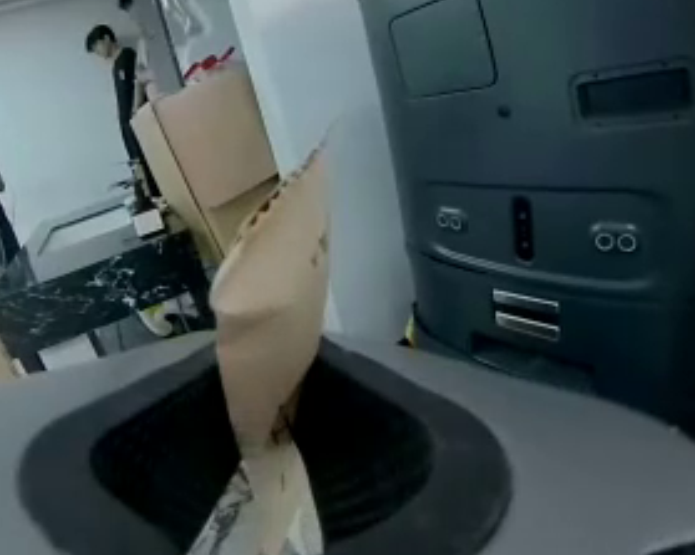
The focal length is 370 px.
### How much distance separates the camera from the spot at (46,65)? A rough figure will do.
Close to 204 cm.

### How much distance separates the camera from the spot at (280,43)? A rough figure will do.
Close to 62 cm.

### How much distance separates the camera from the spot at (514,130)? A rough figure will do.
Close to 42 cm.

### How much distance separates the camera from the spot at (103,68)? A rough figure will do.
Close to 231 cm.

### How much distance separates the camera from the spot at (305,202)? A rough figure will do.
Close to 9 cm.

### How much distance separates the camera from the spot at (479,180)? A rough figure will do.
Close to 50 cm.

